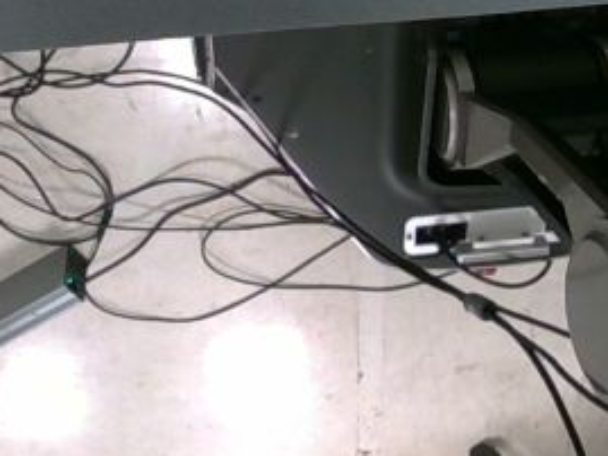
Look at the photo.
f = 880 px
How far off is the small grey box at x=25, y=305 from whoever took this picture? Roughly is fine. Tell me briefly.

Close to 1.3 m.

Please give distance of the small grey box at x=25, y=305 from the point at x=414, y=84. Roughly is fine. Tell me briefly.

That's roughly 0.7 m.

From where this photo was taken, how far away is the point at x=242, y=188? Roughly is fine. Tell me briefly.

1.4 m or so.

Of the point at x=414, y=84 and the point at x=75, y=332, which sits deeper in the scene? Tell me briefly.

The point at x=75, y=332 is farther.

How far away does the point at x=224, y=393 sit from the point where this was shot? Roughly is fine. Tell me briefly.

1.7 m from the camera.

